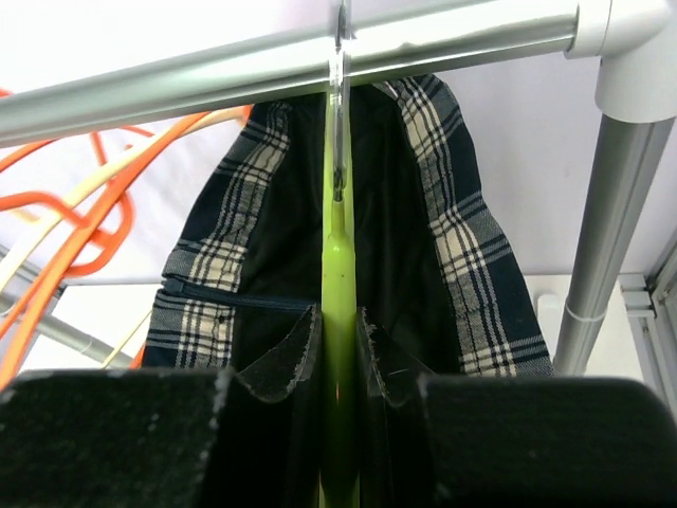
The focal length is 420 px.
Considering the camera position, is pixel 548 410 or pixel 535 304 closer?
pixel 548 410

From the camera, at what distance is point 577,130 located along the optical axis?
1.437ft

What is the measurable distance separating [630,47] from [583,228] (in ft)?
0.313

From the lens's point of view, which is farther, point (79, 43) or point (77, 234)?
point (79, 43)

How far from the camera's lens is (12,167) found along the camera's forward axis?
2.045 feet

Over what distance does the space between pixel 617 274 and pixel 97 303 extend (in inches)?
38.11

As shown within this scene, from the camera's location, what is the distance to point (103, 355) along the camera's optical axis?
502mm

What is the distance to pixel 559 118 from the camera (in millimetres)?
427

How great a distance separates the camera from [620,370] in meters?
0.555

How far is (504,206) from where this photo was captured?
0.554 m

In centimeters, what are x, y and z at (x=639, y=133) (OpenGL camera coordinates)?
(9.4, 4.0, -13.0)

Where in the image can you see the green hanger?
(339, 265)

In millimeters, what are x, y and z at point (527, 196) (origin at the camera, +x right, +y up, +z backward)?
(237, 81, -532)

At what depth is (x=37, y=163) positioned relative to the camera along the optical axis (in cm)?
60.5

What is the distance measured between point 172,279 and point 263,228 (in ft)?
0.220

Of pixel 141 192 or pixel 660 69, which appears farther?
pixel 141 192

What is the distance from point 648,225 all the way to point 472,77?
1.119 feet

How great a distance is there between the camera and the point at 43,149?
0.577 metres
